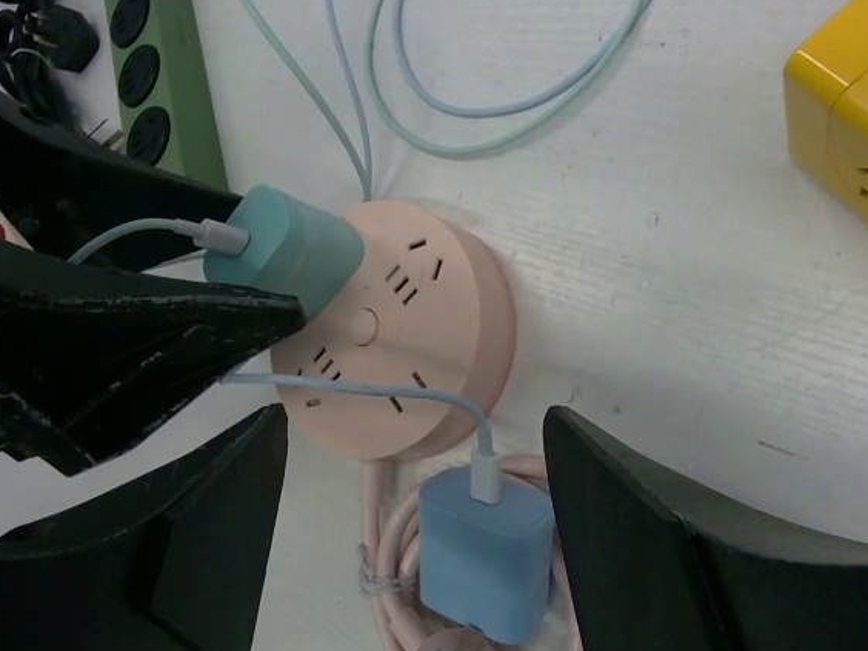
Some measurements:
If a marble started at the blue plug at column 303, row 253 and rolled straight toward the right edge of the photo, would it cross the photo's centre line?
yes
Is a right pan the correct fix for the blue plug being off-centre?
no
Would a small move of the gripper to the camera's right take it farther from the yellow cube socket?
no
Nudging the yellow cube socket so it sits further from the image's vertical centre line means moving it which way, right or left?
right
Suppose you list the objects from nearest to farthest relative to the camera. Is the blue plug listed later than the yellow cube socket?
yes
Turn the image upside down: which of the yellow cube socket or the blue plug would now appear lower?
the yellow cube socket
